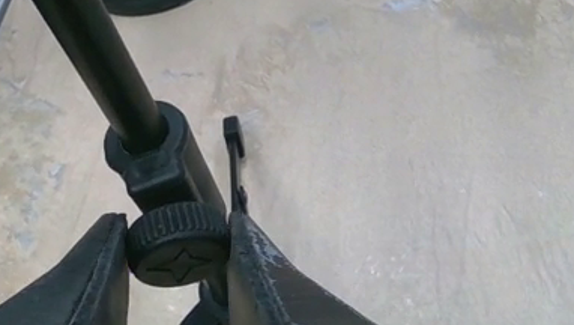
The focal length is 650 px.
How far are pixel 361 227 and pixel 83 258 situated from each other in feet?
0.64

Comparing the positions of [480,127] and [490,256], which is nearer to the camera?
[490,256]

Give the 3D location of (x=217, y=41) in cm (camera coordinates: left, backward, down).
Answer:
(4.0, -36.7, -6.8)

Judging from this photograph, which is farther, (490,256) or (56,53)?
(56,53)

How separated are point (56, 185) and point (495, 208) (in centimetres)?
21.0

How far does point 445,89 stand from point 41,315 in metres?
0.27

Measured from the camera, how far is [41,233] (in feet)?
1.03

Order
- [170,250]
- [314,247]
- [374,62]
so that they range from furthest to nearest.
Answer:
1. [374,62]
2. [314,247]
3. [170,250]

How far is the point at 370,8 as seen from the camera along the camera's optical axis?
362 millimetres

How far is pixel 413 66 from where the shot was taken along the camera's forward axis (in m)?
0.34

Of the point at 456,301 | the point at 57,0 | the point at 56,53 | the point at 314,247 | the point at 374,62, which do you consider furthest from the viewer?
the point at 56,53

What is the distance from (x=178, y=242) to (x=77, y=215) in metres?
0.21

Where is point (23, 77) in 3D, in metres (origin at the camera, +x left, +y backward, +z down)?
(0.161, -0.378, -0.052)

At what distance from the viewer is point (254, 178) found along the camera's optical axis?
12.37 inches

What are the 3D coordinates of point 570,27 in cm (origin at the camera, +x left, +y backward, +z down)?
(-13.4, -33.5, -6.5)

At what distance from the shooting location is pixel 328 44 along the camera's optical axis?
35.3 centimetres

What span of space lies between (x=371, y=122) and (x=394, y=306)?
91 mm

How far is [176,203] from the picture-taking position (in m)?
0.13

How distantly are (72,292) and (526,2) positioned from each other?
0.31m

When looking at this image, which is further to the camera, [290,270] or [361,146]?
[361,146]

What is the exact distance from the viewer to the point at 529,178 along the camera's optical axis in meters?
0.29

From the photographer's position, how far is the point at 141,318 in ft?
0.93

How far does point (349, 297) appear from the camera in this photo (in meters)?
0.28
